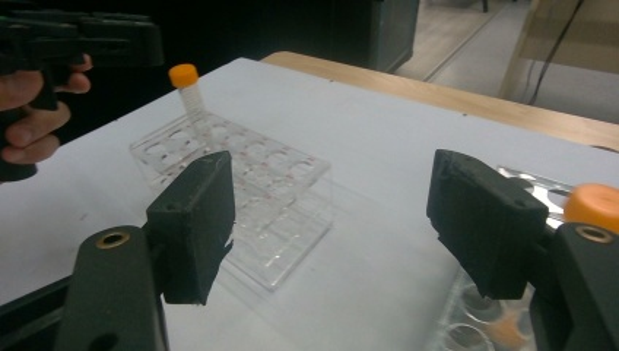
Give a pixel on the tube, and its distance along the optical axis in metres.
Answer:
(189, 91), 0.264 metres

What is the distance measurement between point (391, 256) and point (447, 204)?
0.170 m

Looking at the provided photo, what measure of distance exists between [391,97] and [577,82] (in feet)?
6.540

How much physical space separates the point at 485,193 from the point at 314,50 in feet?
4.832

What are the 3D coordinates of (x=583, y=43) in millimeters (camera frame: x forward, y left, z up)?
(1159, -1006, 485)

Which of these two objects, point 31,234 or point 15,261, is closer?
point 15,261

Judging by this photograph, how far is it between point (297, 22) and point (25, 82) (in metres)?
1.347

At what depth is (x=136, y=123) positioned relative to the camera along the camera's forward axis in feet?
1.420

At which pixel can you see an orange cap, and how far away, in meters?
[594, 205], 0.115 meters

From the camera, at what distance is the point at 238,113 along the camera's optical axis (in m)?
0.436

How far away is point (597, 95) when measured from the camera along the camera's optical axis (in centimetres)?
167.3

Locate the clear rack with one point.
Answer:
(250, 182)

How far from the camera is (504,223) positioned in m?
0.073

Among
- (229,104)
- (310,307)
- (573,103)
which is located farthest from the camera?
(573,103)

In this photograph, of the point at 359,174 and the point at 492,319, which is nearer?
the point at 492,319

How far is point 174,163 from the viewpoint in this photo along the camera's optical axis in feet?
0.831

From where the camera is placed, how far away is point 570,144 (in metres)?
0.343

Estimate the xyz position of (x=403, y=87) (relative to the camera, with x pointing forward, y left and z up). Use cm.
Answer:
(50.4, -15.0, 14.0)

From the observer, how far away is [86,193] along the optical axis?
333 mm

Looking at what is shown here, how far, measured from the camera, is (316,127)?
1.304ft
